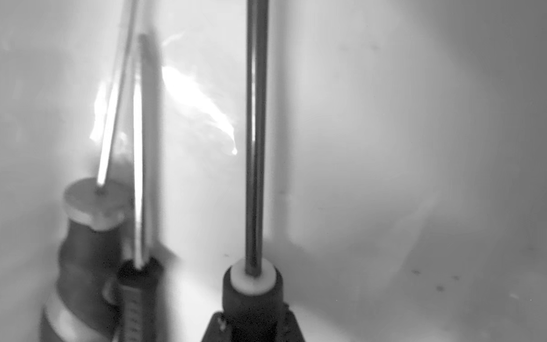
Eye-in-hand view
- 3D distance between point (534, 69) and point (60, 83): 125 millimetres
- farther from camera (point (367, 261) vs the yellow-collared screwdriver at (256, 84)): Point (367, 261)
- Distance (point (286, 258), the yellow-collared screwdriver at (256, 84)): 60 millimetres
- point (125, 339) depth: 103 millimetres
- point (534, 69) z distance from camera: 82 millimetres
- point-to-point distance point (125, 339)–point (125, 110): 74 millimetres
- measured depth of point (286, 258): 107 millimetres
